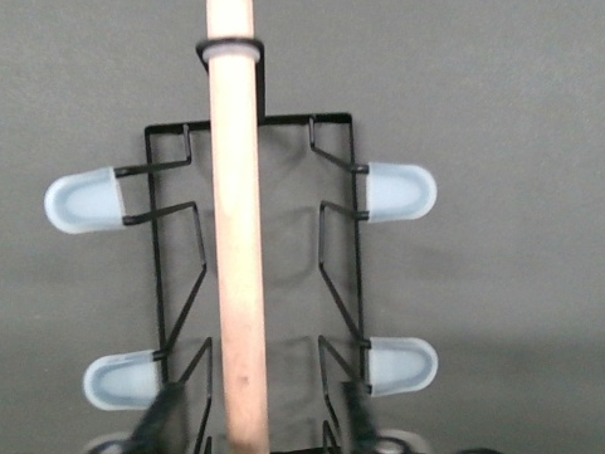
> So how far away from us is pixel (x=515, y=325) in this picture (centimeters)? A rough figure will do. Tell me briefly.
The distance from the camera to pixel (x=515, y=325) is 34 centimeters.
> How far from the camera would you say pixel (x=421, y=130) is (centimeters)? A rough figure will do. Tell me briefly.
Judging by eye, pixel (x=421, y=130) is 32 centimeters from the camera.
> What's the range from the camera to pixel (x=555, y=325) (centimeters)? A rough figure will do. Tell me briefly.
Looking through the camera, pixel (x=555, y=325) is about 34 centimeters away.
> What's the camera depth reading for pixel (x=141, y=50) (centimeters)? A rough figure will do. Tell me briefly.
In camera coordinates, pixel (x=141, y=50) has a depth of 31 centimeters.
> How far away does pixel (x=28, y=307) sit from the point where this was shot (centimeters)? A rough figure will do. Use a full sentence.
Seen from the camera, pixel (x=28, y=307) lies at a depth of 31 centimeters.
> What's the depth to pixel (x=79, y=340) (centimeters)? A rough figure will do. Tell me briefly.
Measured from the camera, pixel (x=79, y=340) is 31 centimeters away.
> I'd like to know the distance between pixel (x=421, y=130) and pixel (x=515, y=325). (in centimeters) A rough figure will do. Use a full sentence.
Measured in 3D, the distance from pixel (x=421, y=130) to pixel (x=515, y=325) is 15 centimeters.
